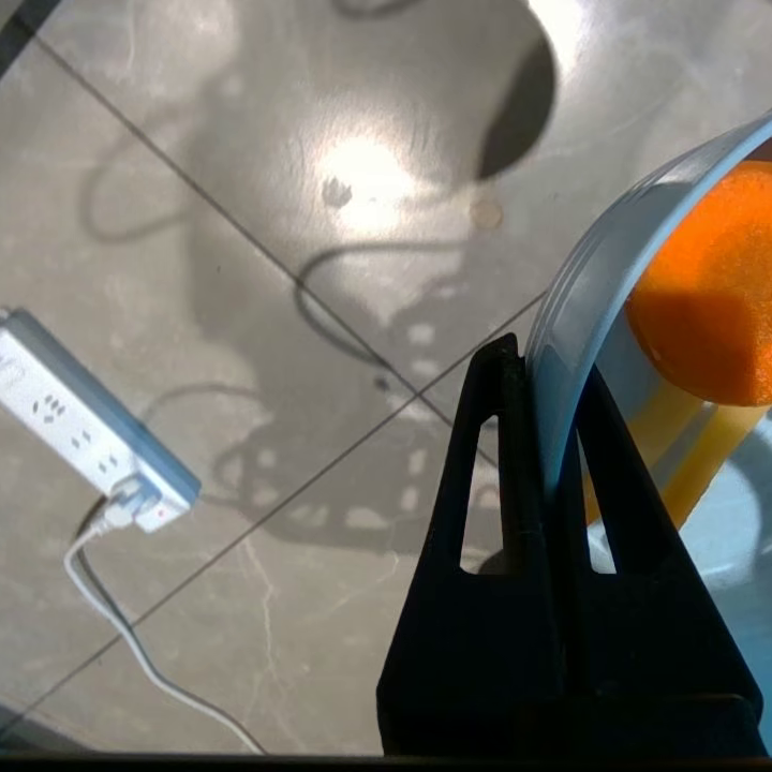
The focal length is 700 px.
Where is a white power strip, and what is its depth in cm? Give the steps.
Location: (33, 376)
Edge pixels: (57, 451), (110, 394)
Size in the image = √((110 - 57)² + (451 - 394)²) = 78 px
True size ≈ 6.4 cm
Depth = focal length · true size / size in the image = 700 · 6.4 / 78 = 57.4 cm
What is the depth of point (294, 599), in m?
0.72
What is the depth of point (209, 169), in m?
0.51
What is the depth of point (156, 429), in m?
0.61
